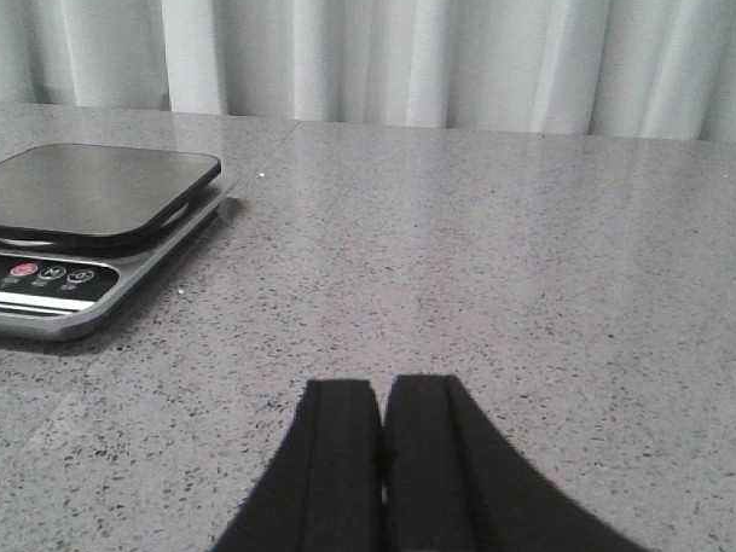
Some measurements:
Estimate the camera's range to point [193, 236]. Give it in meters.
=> The range from the camera to point [193, 236] is 0.382 m.
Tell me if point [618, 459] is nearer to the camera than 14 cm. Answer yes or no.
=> no
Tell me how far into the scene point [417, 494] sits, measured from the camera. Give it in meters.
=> The z-distance from the camera to point [417, 494] is 0.078 m.
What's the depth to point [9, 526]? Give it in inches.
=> Point [9, 526] lies at roughly 7.5 in from the camera.
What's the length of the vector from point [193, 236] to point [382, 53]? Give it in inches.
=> A string stretched from point [193, 236] to point [382, 53] would measure 15.3 in.
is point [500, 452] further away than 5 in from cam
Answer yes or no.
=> no
